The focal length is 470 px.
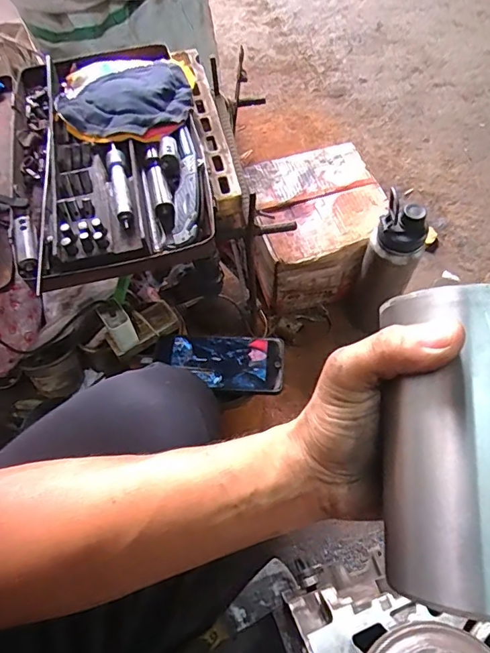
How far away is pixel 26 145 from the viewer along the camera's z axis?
585 millimetres

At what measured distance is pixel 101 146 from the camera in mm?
538

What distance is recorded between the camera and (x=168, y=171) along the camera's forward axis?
0.534 metres

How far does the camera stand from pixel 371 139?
108.6 cm

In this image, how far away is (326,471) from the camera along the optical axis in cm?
24.2

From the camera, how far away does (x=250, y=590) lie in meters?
0.601

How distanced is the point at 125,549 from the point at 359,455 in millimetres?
137

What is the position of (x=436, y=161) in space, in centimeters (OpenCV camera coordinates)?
(43.1, -37.2, 105.3)

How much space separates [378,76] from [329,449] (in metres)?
1.232

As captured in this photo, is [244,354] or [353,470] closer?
[353,470]

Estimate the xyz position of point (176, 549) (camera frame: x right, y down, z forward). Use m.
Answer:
(-0.038, 0.124, 0.260)

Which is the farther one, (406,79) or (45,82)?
(406,79)

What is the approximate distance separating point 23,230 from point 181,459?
1.123ft

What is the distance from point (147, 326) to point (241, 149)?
60.6cm

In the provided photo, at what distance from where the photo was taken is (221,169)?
578mm

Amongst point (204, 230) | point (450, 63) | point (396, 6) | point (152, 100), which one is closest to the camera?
point (204, 230)

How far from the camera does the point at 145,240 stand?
47.4 cm

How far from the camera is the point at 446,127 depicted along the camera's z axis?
110.1cm

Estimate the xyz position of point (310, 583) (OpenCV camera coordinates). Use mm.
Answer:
(75, 294, 534)

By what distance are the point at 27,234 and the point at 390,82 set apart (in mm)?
1054

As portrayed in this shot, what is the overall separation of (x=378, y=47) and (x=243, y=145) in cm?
51.5

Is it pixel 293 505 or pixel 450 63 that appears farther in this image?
pixel 450 63

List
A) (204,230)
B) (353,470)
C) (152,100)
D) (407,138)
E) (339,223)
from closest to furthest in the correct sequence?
(353,470) → (204,230) → (152,100) → (339,223) → (407,138)
